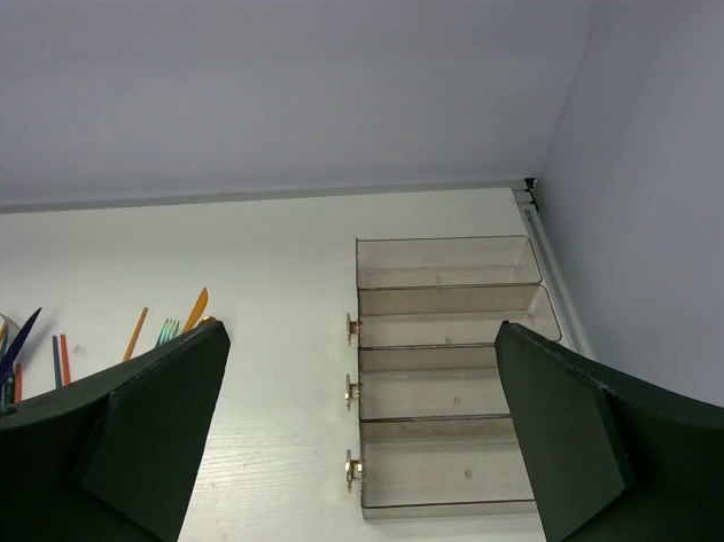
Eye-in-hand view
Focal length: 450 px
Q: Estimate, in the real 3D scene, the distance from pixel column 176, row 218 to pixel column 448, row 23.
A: about 47.6 cm
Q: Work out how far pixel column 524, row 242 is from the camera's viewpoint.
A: about 63.2 cm
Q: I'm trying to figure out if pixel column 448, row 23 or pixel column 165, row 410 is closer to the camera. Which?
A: pixel column 165, row 410
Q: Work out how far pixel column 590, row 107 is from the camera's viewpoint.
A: about 58.7 cm
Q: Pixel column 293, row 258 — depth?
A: about 64.5 cm
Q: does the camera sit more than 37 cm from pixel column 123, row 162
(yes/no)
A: yes
